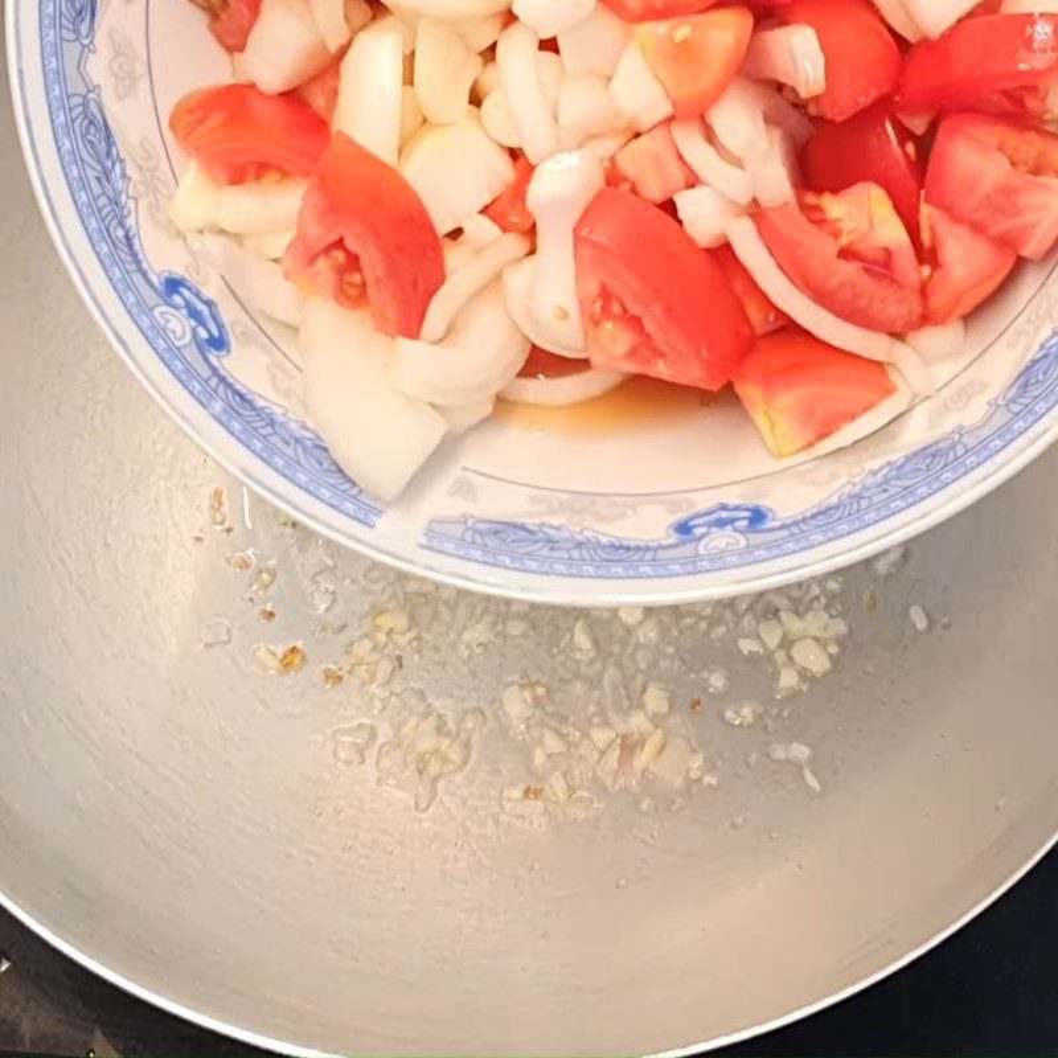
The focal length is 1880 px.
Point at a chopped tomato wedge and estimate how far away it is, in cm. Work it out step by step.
Location: (368, 241)
Opposite edges: (325, 154), (413, 336)
Size in pixels = sqrt((413 - 325)**2 + (336 - 154)**2) = 202 px
Physical size ~ 4.0 cm
Distance from the camera = focal length * physical size / size in pixels = 1880 * 4.0 / 202 = 37.2 cm
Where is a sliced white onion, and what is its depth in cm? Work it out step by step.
Location: (364, 401)
Opposite edges: (311, 298), (404, 486)
Size in pixels = sqrt((404 - 311)**2 + (486 - 298)**2) = 210 px
Physical size ~ 4.1 cm
Distance from the camera = focal length * physical size / size in pixels = 1880 * 4.1 / 210 = 36.7 cm
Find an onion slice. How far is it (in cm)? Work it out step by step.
Location: (815, 312)
Opposite edges: (728, 238), (931, 392)
Size in pixels = sqrt((931 - 728)**2 + (392 - 238)**2) = 255 px
Physical size ~ 5.0 cm
Distance from the camera = focal length * physical size / size in pixels = 1880 * 5.0 / 255 = 36.9 cm
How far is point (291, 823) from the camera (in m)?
0.43
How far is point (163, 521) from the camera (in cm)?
45.2
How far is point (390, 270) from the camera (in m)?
0.37
